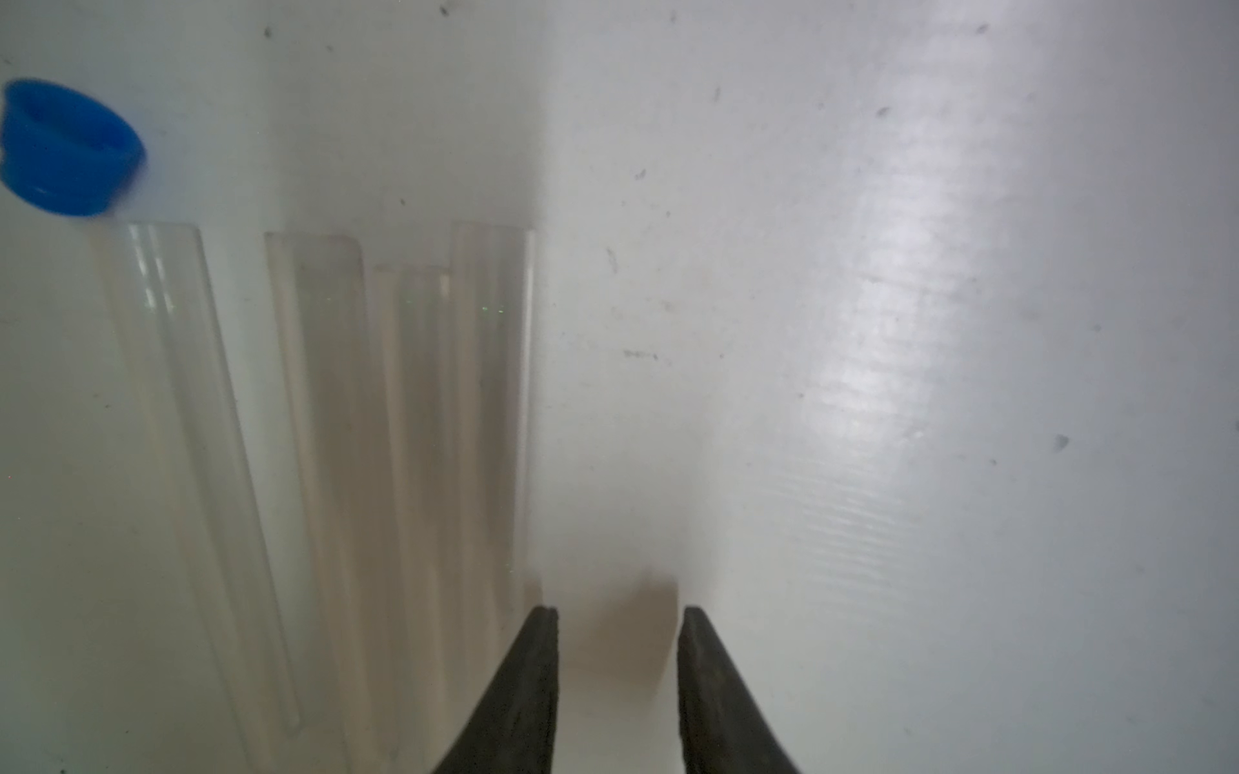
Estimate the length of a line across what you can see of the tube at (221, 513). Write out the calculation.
Real span ≈ 14.8 cm
Edges: (140, 224), (286, 739)
Apparent span = √((286 − 140)² + (739 − 224)²) = 535 px
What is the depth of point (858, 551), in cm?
9.4
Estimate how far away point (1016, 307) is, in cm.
7.6
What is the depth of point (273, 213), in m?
0.09
